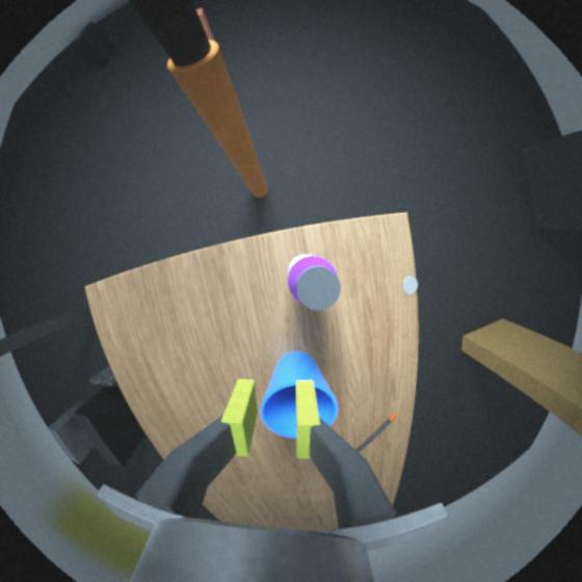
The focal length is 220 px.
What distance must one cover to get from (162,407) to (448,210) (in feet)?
5.524

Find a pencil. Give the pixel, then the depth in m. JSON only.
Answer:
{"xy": [376, 432], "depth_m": 0.319}

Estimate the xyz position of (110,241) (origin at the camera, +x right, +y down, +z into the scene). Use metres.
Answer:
(-1.232, -0.337, 1.163)

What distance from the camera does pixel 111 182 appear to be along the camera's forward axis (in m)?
1.087

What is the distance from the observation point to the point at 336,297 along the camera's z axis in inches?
6.00

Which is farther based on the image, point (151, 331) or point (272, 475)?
point (272, 475)

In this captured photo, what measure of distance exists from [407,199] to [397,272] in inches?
45.76

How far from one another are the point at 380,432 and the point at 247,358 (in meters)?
0.279

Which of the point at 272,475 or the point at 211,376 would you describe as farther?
the point at 272,475

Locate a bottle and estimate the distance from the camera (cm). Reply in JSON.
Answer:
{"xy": [313, 282], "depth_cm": 15.0}

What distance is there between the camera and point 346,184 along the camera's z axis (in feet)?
3.725

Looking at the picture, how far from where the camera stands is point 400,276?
0.278 metres

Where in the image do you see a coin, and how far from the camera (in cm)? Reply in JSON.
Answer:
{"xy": [409, 285], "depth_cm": 27.8}

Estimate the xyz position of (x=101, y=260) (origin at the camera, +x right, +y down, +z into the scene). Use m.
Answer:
(-1.344, -0.217, 1.184)

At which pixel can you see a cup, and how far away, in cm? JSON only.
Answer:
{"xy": [285, 398], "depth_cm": 26.9}

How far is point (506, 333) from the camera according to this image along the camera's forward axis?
109.8 cm

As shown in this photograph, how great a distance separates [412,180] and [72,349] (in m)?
3.017

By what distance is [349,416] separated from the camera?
318 mm

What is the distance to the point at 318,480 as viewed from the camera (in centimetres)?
35.3

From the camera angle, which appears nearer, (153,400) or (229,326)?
(229,326)

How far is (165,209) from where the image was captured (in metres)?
1.142
